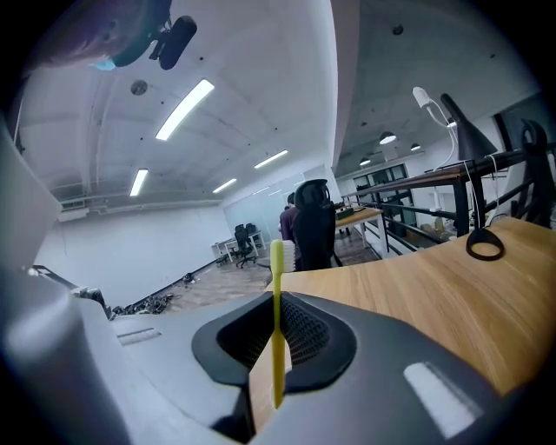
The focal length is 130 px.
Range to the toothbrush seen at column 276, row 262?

0.10 meters

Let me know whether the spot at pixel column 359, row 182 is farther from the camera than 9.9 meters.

Nope

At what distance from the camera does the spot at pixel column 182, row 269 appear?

3.66 meters

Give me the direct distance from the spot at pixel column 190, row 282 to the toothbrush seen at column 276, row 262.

4.26 meters

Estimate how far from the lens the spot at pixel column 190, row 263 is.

3.99 meters

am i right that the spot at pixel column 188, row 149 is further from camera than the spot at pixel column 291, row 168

Nope

